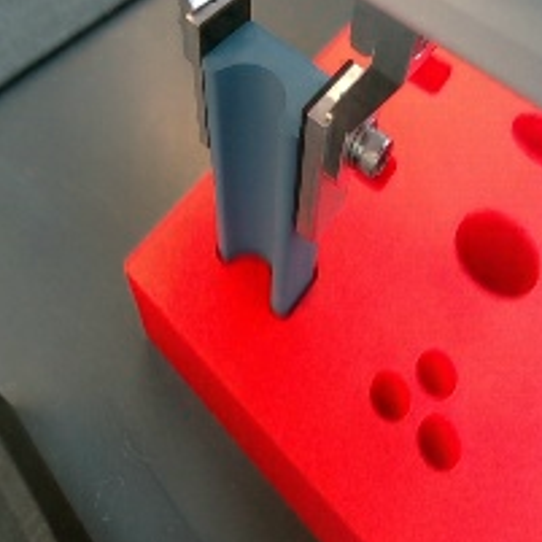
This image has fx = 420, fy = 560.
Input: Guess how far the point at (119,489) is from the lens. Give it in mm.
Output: approx. 186 mm
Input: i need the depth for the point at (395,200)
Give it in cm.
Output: approx. 19.8 cm
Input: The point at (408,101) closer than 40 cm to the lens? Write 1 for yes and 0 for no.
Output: 1
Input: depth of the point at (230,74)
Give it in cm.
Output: approx. 13.5 cm
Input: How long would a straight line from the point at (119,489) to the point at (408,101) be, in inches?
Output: approx. 8.1 in
